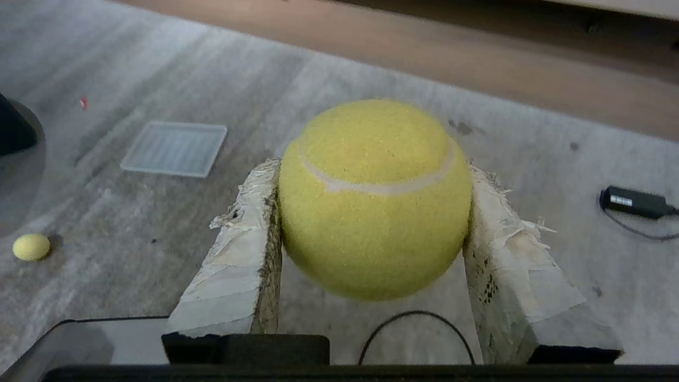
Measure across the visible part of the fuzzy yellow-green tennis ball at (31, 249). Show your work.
Physical size ≈ 6.3 cm
Endpoints: (31, 234), (31, 260)
Size in the image = 260 - 234 = 26 px
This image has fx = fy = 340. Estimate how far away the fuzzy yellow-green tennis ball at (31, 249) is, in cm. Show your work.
Distance = focal length * physical size / size in the image = 340 * 6.3 / 26 = 82.4 cm
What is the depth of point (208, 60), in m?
1.231
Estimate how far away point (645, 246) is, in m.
0.752
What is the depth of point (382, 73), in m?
1.111
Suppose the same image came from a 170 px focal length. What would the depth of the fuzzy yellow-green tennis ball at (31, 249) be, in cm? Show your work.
Distance = focal length * physical size / size in the image = 170 * 6.3 / 26 = 41.2 cm
